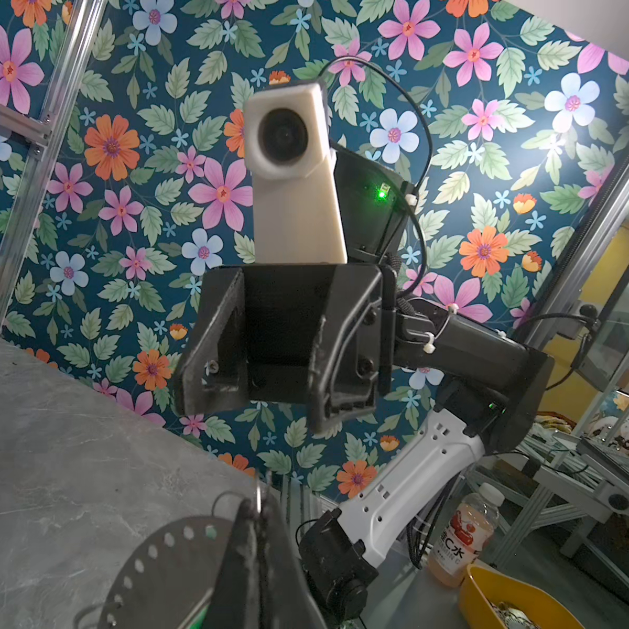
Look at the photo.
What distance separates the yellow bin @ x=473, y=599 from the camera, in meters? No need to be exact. 0.61 m
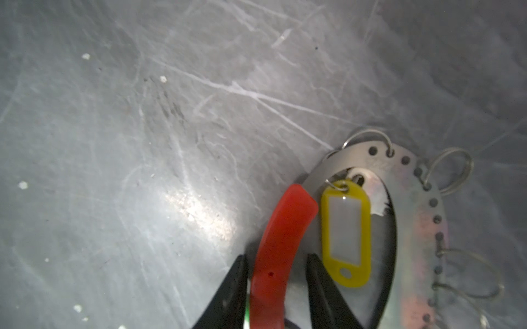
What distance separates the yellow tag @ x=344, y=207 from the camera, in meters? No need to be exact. 0.09 m
